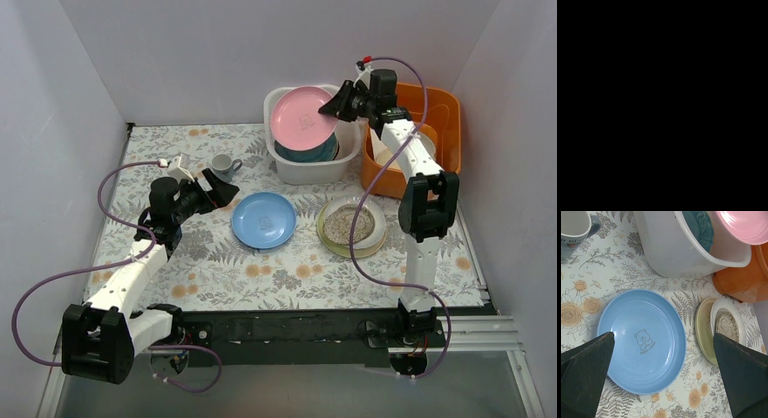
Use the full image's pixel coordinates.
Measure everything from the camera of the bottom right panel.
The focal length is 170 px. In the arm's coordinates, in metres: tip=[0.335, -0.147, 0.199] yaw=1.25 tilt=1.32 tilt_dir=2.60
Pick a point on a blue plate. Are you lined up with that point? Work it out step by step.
Blue plate: pixel (641, 341)
Going straight down, the gripper lands at: (593, 356)
Offset right in the picture ≈ 0.087 m
Offset up in the picture ≈ 0.037 m
Picture right, in the arm's axes = (cos(yaw), sin(yaw)) = (cos(1.25), sin(1.25)) = (0.315, 0.949)
Picture up, in the arm's axes = (-sin(yaw), cos(yaw)) = (-0.949, 0.315)
Move = offset right × picture right + offset up × picture up = 0.087 × (0.315, 0.949) + 0.037 × (-0.949, 0.315) = (-0.008, 0.094) m
New position = tip + move = (0.335, -0.147) + (-0.008, 0.094) = (0.327, -0.053) m
Length of the move = √((-0.008)² + 0.094²) = 0.094 m
Lined up (within 0.02 m)? 0.094 ≥ 0.02, so no
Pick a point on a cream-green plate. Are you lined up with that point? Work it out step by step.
Cream-green plate: pixel (703, 332)
Going straight down, the gripper lands at: (593, 356)
Offset right in the picture ≈ 0.273 m
Offset up in the picture ≈ 0.085 m
Picture right, in the arm's axes = (cos(yaw), sin(yaw)) = (cos(1.25), sin(1.25)) = (0.315, 0.949)
Picture up, in the arm's axes = (-sin(yaw), cos(yaw)) = (-0.949, 0.315)
Move = offset right × picture right + offset up × picture up = 0.273 × (0.315, 0.949) + 0.085 × (-0.949, 0.315) = (0.005, 0.286) m
New position = tip + move = (0.335, -0.147) + (0.005, 0.286) = (0.340, 0.139) m
Length of the move = √(0.005² + 0.286²) = 0.286 m
Lined up (within 0.02 m)? 0.286 ≥ 0.02, so no
